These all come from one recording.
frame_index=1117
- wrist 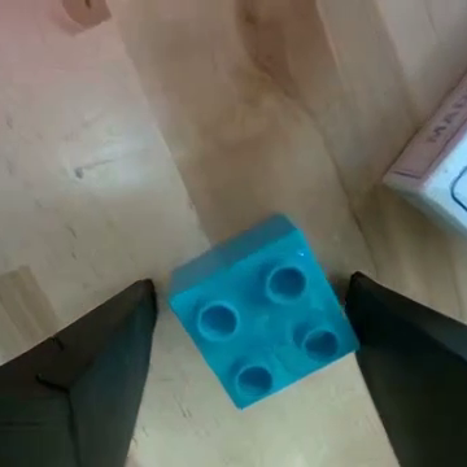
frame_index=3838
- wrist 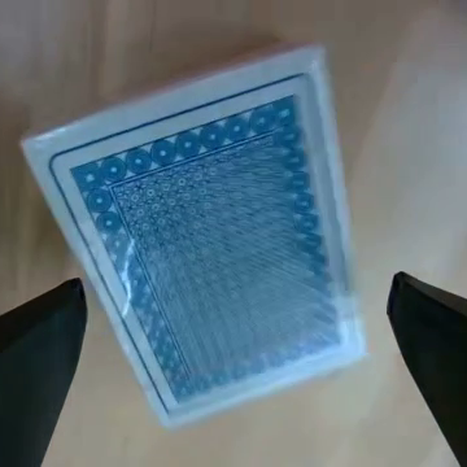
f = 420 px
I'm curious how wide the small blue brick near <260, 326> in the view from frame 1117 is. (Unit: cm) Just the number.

3.1

